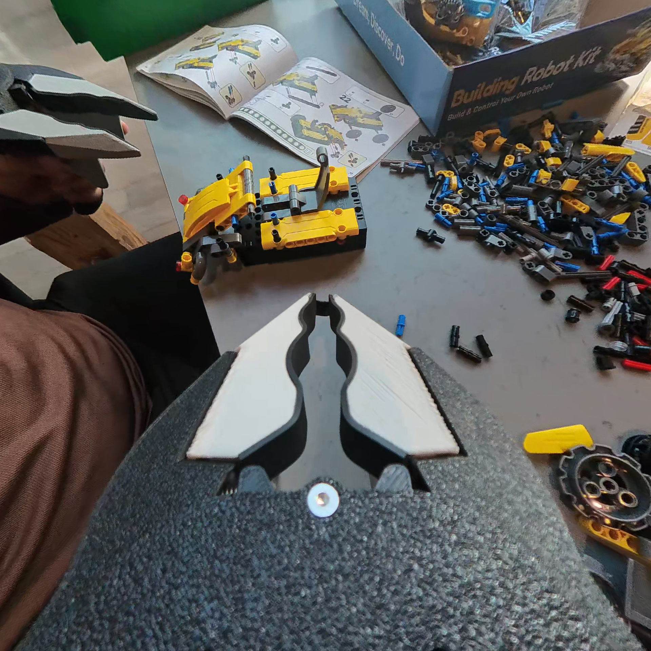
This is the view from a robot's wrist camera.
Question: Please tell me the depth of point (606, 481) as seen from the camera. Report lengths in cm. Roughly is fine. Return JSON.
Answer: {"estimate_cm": 15}

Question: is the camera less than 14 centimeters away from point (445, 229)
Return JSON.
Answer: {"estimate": false}

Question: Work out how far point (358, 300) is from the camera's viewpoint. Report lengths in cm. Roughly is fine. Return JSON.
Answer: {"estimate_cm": 22}

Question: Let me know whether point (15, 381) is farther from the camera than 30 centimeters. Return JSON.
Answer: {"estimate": false}

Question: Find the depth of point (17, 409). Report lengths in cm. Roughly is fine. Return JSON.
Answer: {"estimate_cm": 19}

